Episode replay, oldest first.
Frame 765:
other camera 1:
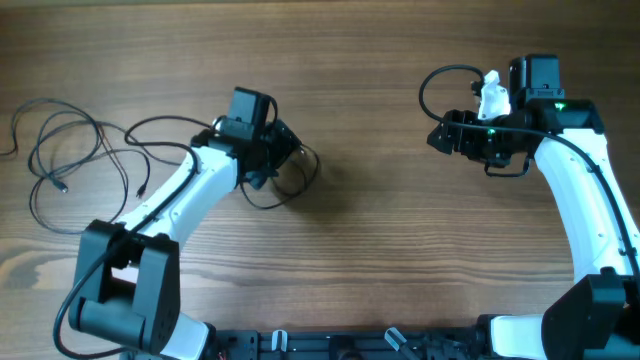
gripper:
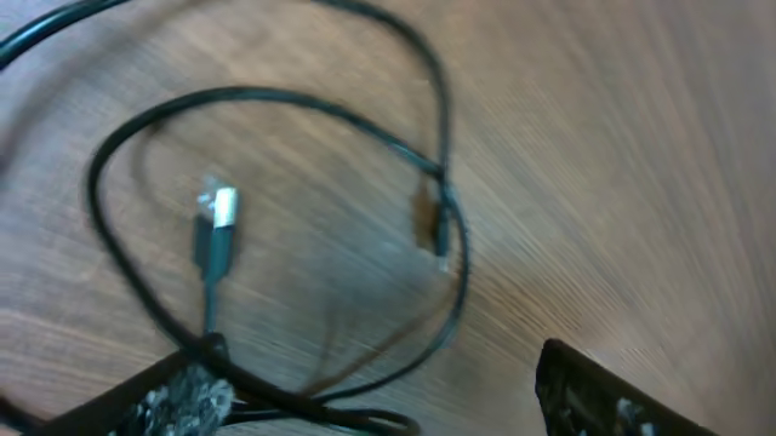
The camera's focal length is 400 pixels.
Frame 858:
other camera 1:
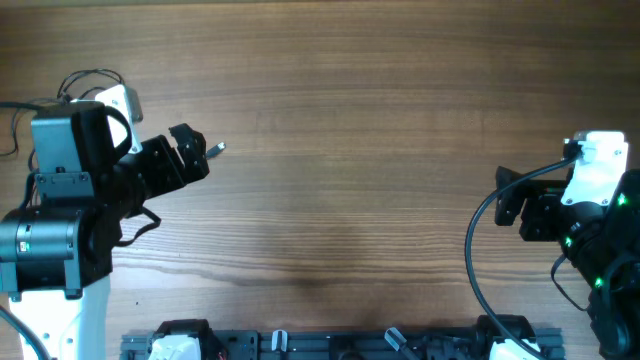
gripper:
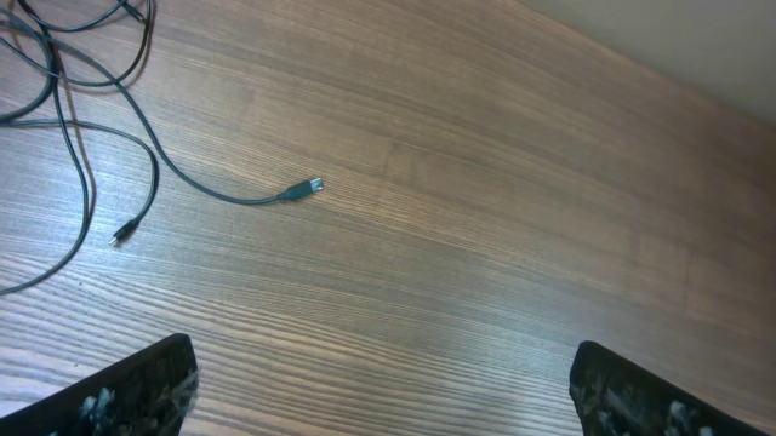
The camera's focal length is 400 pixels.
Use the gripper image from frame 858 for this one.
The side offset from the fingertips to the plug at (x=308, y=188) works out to 8.5 centimetres left.
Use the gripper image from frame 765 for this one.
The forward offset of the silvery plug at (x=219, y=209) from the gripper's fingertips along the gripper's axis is 4.4 centimetres.
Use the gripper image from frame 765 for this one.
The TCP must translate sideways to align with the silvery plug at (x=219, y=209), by 5.4 centimetres left.
